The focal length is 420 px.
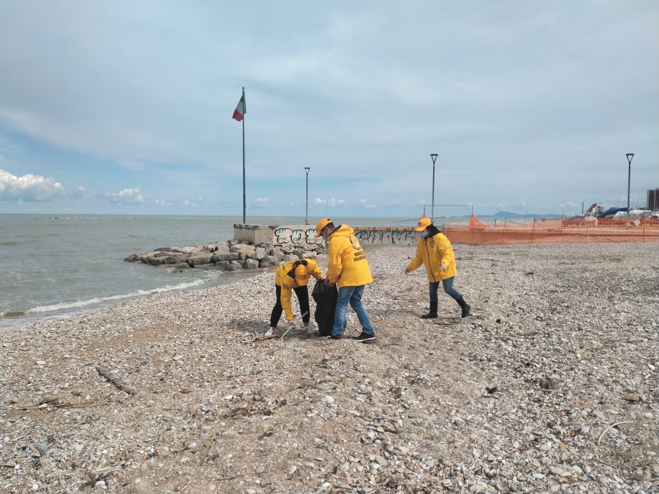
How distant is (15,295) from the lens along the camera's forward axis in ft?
47.4

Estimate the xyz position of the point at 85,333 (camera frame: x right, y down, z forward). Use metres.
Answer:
(-4.89, 1.74, 8.46)

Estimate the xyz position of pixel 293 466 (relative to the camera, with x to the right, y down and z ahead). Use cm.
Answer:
(-30, 187, 359)

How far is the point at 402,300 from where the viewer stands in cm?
993

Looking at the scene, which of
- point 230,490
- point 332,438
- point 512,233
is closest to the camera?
point 230,490

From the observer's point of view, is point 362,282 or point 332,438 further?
point 362,282

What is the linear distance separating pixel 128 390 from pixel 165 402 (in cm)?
84

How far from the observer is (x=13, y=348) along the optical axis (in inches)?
303

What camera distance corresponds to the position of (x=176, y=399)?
4.96 meters

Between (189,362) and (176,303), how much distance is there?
5.42m

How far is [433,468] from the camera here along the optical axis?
11.9ft

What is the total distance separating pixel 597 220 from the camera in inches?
1417

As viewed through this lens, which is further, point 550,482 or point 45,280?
point 45,280

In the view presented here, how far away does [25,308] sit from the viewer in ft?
41.2

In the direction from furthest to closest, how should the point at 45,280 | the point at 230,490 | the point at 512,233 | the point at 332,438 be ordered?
the point at 512,233
the point at 45,280
the point at 332,438
the point at 230,490

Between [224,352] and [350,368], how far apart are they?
2194mm

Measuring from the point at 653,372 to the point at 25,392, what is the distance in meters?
8.12

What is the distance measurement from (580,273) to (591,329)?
6703 millimetres

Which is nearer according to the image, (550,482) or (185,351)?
(550,482)

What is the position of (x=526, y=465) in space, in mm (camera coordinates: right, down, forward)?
(1703, 1884, 3639)

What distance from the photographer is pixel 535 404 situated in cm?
472

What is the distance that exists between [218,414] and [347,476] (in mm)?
1677

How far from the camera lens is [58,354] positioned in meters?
7.18
